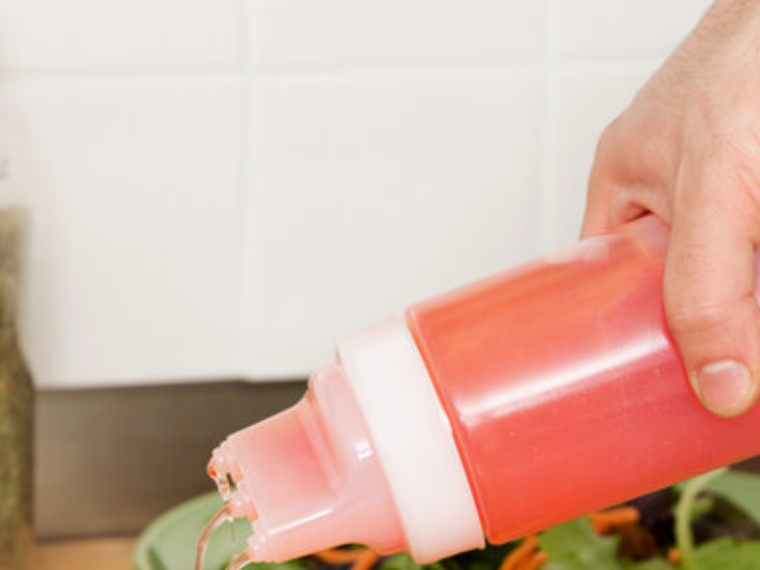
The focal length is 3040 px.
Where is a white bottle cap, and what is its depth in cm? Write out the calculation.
Pixel: (411, 441)
Edge pixels: (372, 327), (453, 553)
Size in pixels = √((453 - 372)² + (553 - 327)²) = 240 px
Physical size ≈ 5.7 cm
Distance from the camera = focal length × physical size / size in pixels = 3040 × 5.7 / 240 = 72.2 cm
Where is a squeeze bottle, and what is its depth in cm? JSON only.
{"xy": [617, 379], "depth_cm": 73.5}
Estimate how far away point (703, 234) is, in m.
0.726
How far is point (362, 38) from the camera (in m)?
1.137
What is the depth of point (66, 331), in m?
1.124
